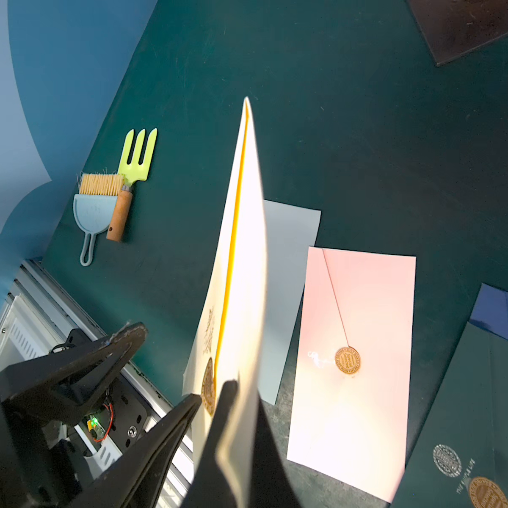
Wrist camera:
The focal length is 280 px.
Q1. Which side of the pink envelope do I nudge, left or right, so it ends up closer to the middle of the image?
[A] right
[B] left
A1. [A] right

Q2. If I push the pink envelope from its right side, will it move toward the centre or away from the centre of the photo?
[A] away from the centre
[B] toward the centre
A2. [B] toward the centre

